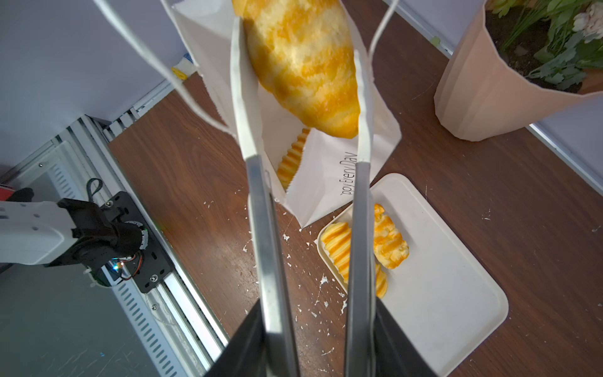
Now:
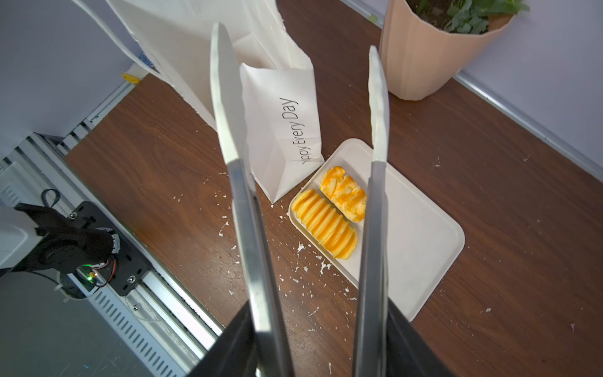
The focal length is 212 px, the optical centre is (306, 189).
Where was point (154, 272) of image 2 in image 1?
[176, 275]
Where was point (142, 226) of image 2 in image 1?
[170, 225]
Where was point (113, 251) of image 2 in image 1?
[141, 247]
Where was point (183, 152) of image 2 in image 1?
[219, 157]
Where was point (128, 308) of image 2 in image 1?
[147, 305]
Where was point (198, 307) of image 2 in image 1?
[212, 319]
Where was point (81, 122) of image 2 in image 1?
[128, 110]
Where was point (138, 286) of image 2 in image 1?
[159, 286]
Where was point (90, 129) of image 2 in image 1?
[135, 119]
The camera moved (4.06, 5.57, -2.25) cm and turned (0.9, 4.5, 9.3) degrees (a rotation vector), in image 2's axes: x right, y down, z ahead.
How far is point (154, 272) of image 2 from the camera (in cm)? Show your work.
In image 1: (176, 275)
Lens distortion: small
With the camera's turn undone = (176, 275) rotated by (-0.9, -4.5, -9.3) degrees = (168, 306)
Shift in y = 306 - 272 = 34 px
Pixels from centre = 306 - 189 = 117 px
Depth = (focal length * move down - pixels from centre * move ahead) / shift = (212 * 5.57 - 117 * (-2.25)) / 34 = (1180.84 - (-263.25)) / 34 = 1444.09 / 34 = 42.5 cm
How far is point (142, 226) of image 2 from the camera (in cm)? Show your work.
In image 1: (170, 225)
Lens distortion: small
With the camera's turn undone = (170, 225) rotated by (-0.9, -4.5, -9.3) degrees = (153, 255)
Shift in y = 255 - 226 = 29 px
Pixels from centre = 255 - 189 = 66 px
Depth = (focal length * move down - pixels from centre * move ahead) / shift = (212 * 5.57 - 66 * (-2.25)) / 29 = (1180.84 - (-148.5)) / 29 = 1329.34 / 29 = 45.8 cm
